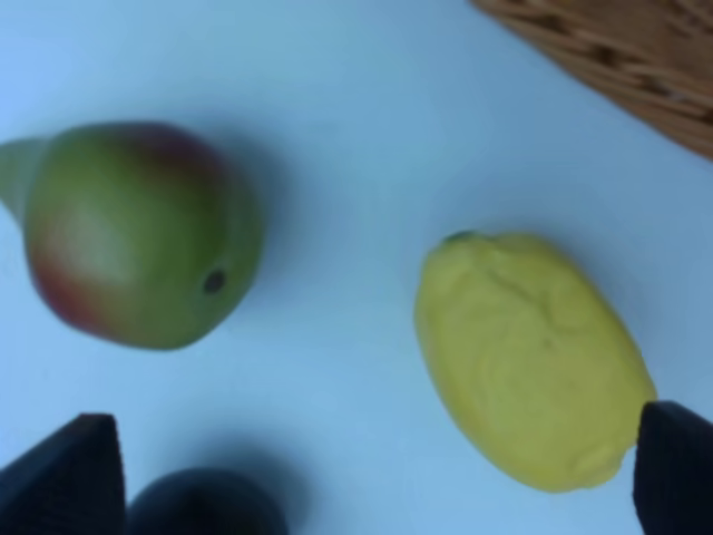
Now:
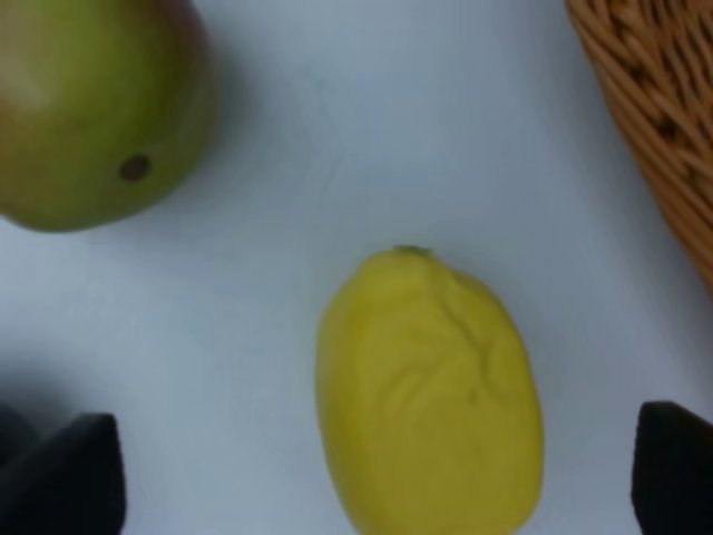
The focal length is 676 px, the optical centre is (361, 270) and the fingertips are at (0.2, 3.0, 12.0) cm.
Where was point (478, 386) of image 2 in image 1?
[548, 332]
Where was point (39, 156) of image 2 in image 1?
[136, 309]
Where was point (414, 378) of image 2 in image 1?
[493, 347]
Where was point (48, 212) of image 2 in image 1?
[164, 339]
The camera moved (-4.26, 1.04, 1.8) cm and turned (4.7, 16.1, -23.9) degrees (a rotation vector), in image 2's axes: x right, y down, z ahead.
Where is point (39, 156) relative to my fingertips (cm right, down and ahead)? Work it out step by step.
Match in image 1: (136, 309)
Lens distortion: small
Corrected for the turn = (136, 309) rotated by (-4.7, -16.1, 23.9) degrees = (-107, 221)
Shift in x = -107 - 39 = -146 px
Pixels from centre = -107 - 361 = -468 px
Depth = (focal length · move right - pixels from centre · move ahead) / shift = (676 · (-4.26) - (-468) · 1.8) / (-146) = (-2879.76 - (-842.4)) / (-146) = -2037.36 / (-146) = 14.0 cm
Right of the camera = (x - centre x) · depth / focal length = (39 - 361) · 14.0 / 676 = -6.7 cm
Down from the camera = (y - centre y) · depth / focal length = (156 - 270) · 14.0 / 676 = -2.4 cm
Offset = (right, down, depth) - fingertips = (-6.7, -2.4, 14.0) - (0.2, 3.0, 12.0) = (-6.9, -5.4, 2.0) cm
Between the fingers? no
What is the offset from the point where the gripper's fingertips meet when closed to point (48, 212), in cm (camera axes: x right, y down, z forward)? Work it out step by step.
Match in image 1: (164, 339)
Lens distortion: small
Corrected for the turn = (164, 339) rotated by (-4.7, -16.1, 23.9) degrees = (-90, 266)
Shift in x = -90 - 48 = -138 px
Pixels from centre = -90 - 361 = -451 px
Depth = (focal length · move right - pixels from centre · move ahead) / shift = (676 · (-4.26) - (-451) · 1.8) / (-138) = (-2879.76 - (-811.8)) / (-138) = -2067.96 / (-138) = 15.0 cm
Right of the camera = (x - centre x) · depth / focal length = (48 - 361) · 15.0 / 676 = -6.9 cm
Down from the camera = (y - centre y) · depth / focal length = (212 - 270) · 15.0 / 676 = -1.3 cm
Offset = (right, down, depth) - fingertips = (-6.9, -1.3, 15.0) - (0.2, 3.0, 12.0) = (-7.1, -4.3, 3.0) cm
Between the fingers? no
